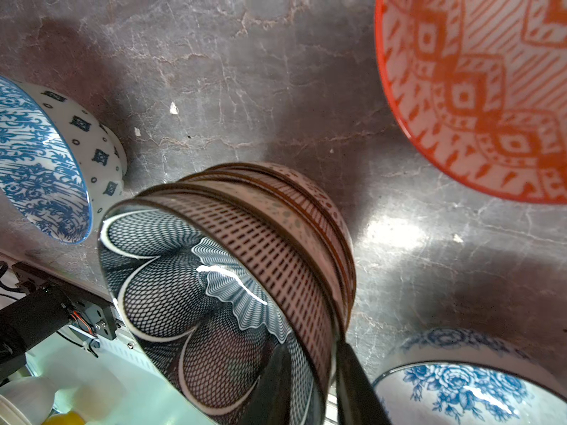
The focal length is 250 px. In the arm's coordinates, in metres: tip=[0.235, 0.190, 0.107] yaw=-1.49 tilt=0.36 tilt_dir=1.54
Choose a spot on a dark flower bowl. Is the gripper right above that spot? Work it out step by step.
Dark flower bowl: pixel (189, 307)
Going straight down, the gripper lands at: (360, 237)
Error right in the picture ≈ -0.083 m
Error up in the picture ≈ -0.019 m
Picture right, in the arm's axes = (cos(yaw), sin(yaw)) = (cos(-1.49), sin(-1.49)) = (0.081, -0.997)
Picture up, in the arm's axes = (-sin(yaw), cos(yaw)) = (0.997, 0.081)
Move = error right * picture right + error up * picture up = -0.083 * (0.081, -0.997) + (-0.019) * (0.997, 0.081) = (-0.026, 0.081) m
New position = tip + move = (0.235, 0.190) + (-0.026, 0.081) = (0.209, 0.271) m
Distance to move = sqrt((-0.026)^2 + 0.081^2) = 0.085 m
Lined up (within 0.02 m)? 0.085 >= 0.02, so no
